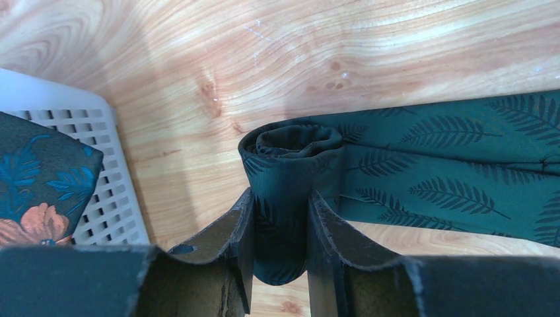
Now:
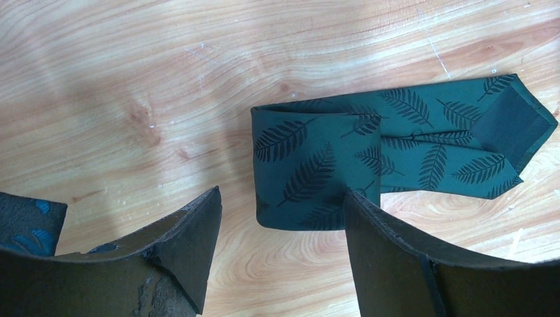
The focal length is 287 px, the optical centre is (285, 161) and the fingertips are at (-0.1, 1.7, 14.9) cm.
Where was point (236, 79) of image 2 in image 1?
[287, 57]
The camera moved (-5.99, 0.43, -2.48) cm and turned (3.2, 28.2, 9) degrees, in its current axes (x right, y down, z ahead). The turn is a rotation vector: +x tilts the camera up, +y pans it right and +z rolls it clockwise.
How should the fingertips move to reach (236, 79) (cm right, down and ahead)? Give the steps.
In image 1: (287, 57)
Lens distortion: small
Corrected for the turn = (287, 57) rotated by (-3.2, -28.2, -9) degrees = (117, 75)
Parallax in x = 117 - 236 = -119 px
Pixels from centre = 117 - 285 = -168 px
Depth = (focal length * move right - pixels from centre * move ahead) / parallax = (287 * (-5.99) - (-168) * (-2.48)) / (-119) = (-1719.13 - 416.64) / (-119) = -2135.77 / (-119) = 17.9 cm
Right of the camera = (x - centre x) * depth / focal length = (236 - 285) * 17.9 / 287 = -3.1 cm
Down from the camera = (y - centre y) * depth / focal length = (79 - 161) * 17.9 / 287 = -5.1 cm
From the fingertips = (right, down, depth) - fingertips = (-3.1, -5.1, 17.9) - (-0.1, 1.7, 14.9) = (-3.0, -6.8, 3.0) cm
If I closed now, would that point be between the fingertips? no
